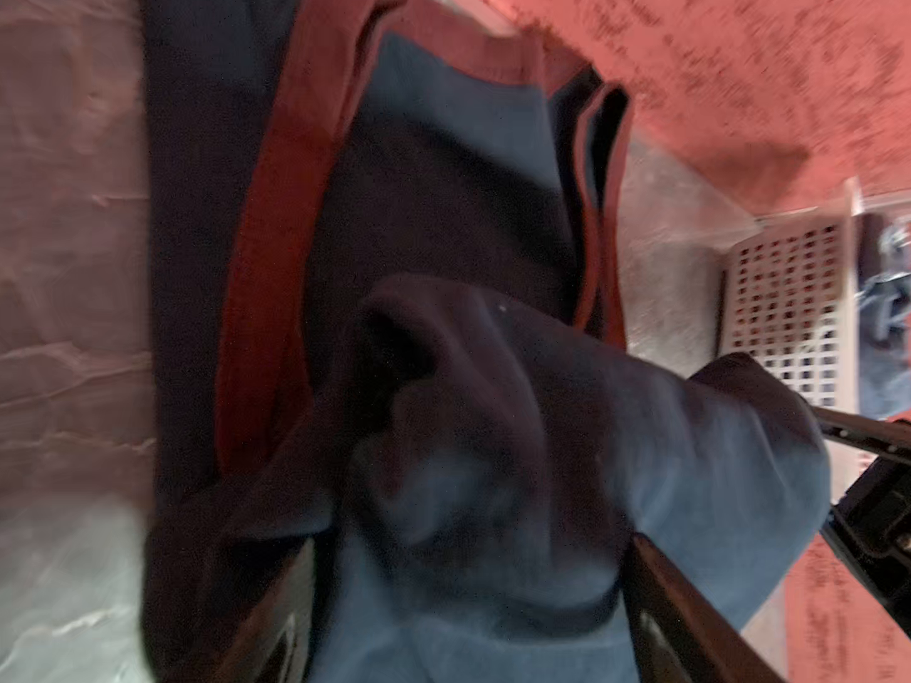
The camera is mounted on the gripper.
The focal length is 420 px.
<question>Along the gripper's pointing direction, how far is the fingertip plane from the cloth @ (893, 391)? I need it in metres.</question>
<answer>0.211 metres</answer>
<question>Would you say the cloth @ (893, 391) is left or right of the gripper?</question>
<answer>Right</answer>
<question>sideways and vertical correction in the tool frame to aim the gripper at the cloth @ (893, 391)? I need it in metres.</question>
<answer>0.342 metres to the right, 0.111 metres down</answer>
